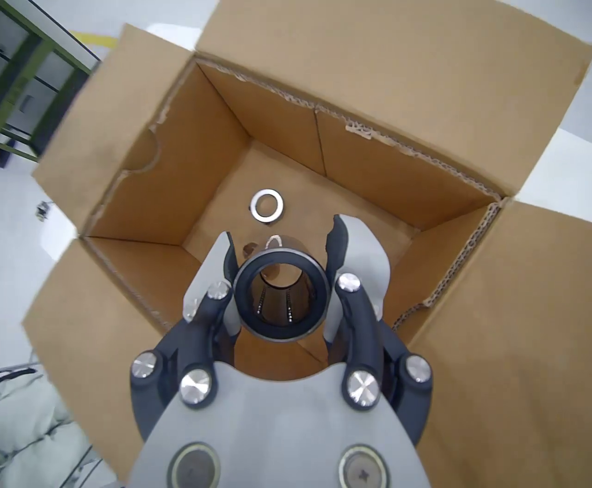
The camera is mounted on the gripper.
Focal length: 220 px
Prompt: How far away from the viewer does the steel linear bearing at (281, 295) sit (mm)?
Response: 128

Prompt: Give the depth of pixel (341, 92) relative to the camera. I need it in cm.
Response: 16.2

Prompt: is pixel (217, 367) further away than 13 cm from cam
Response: No.

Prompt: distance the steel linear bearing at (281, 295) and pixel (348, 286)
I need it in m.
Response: 0.059

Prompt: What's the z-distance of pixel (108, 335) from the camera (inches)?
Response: 7.5

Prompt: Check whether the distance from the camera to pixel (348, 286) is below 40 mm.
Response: No.

